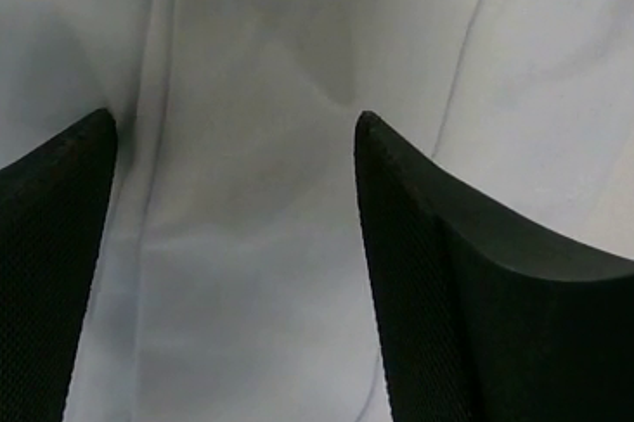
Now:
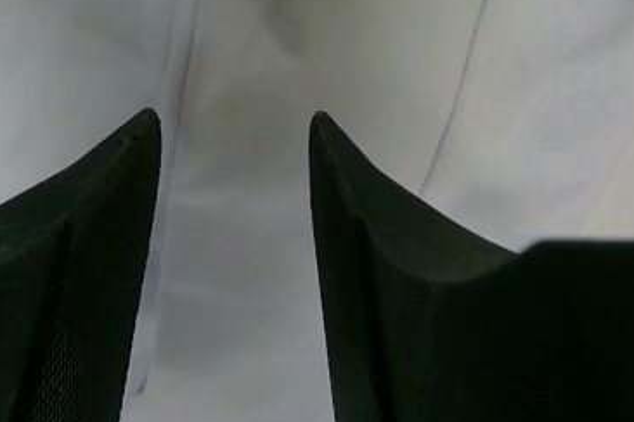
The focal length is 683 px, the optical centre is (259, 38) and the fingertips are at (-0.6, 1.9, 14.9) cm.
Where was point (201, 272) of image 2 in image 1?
[183, 321]
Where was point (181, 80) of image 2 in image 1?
[155, 121]
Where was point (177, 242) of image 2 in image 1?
[155, 291]
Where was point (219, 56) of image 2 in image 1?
[196, 90]
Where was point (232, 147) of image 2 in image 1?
[215, 186]
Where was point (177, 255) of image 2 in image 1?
[155, 304]
